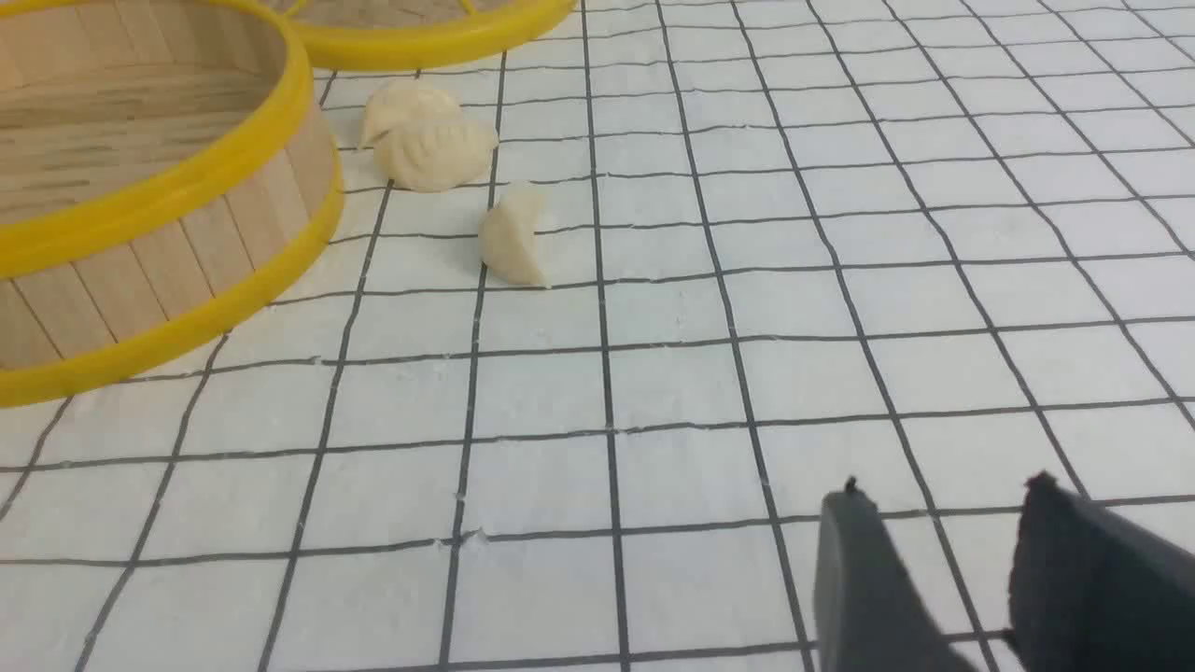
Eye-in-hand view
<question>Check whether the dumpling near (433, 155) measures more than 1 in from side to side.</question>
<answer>yep</answer>
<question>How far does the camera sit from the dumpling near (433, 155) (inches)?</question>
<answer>16.0 in</answer>
